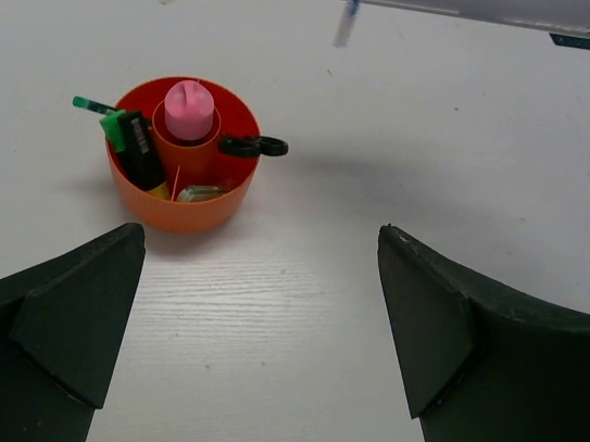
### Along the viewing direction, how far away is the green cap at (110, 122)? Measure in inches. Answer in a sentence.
In this image, the depth of the green cap at (110, 122) is roughly 15.1 in.

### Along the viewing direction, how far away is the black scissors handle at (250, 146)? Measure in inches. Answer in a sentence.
In this image, the depth of the black scissors handle at (250, 146) is roughly 15.0 in.

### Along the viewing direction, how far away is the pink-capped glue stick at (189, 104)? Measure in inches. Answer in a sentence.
In this image, the depth of the pink-capped glue stick at (189, 104) is roughly 14.1 in.

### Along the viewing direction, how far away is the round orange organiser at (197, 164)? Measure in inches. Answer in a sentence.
In this image, the depth of the round orange organiser at (197, 164) is roughly 15.8 in.

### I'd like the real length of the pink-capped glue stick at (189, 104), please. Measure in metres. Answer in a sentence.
Tip to tip, the pink-capped glue stick at (189, 104) measures about 0.058 m.

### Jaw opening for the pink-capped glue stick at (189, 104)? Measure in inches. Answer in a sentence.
The estimated width of the pink-capped glue stick at (189, 104) is 1.6 in.

